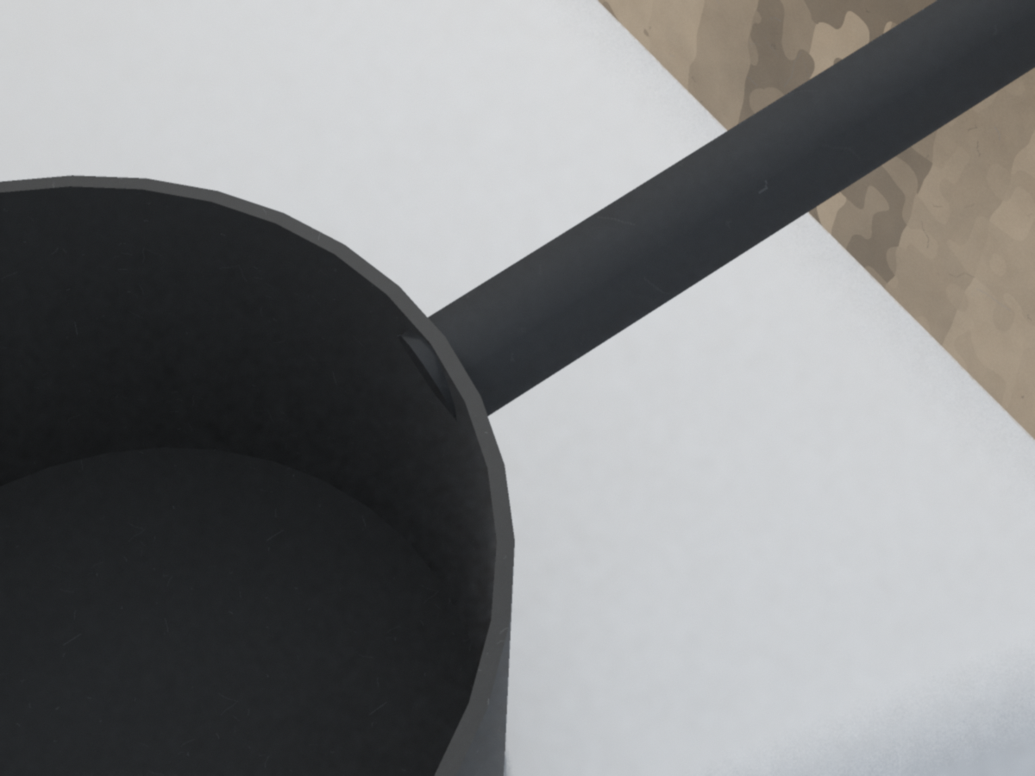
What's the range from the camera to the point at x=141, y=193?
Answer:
~283 mm
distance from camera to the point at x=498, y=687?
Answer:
~232 mm
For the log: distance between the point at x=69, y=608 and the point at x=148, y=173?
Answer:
~141 mm
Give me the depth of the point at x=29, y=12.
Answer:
~455 mm
